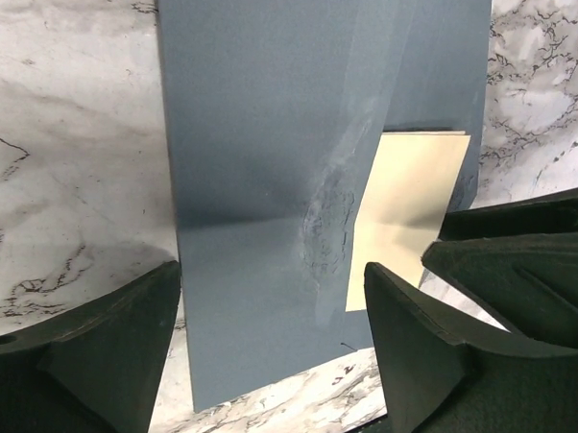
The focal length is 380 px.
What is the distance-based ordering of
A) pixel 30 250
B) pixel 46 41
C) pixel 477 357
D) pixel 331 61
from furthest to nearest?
1. pixel 331 61
2. pixel 30 250
3. pixel 46 41
4. pixel 477 357

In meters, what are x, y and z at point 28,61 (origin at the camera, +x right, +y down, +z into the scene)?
(-0.068, -0.040, 0.097)

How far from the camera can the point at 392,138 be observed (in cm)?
17.0

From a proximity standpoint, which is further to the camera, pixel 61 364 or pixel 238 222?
pixel 238 222

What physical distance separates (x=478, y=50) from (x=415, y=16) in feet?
0.155

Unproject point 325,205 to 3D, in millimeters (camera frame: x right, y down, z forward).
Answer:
(17, -5, 177)

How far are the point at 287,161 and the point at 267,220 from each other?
1.08 inches

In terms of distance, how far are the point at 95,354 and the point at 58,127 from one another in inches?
2.60

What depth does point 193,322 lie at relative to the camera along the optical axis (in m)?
0.171

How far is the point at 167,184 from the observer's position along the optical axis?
133mm

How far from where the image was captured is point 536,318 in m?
0.158

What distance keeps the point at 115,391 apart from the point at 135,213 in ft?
0.199

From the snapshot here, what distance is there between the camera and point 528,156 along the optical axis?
0.249 m

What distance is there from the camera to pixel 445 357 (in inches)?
2.92

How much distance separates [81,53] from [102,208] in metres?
0.048

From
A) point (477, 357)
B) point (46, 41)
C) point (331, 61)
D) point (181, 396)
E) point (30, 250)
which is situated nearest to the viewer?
point (477, 357)

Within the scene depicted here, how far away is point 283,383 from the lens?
23.9 cm

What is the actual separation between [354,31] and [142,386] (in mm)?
140

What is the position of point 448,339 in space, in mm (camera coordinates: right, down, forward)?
(32, 25, 75)

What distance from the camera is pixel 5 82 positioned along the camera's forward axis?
0.317ft

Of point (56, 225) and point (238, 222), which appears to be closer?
point (56, 225)

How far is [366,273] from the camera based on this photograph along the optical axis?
0.143 m

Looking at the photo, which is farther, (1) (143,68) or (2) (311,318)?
(2) (311,318)
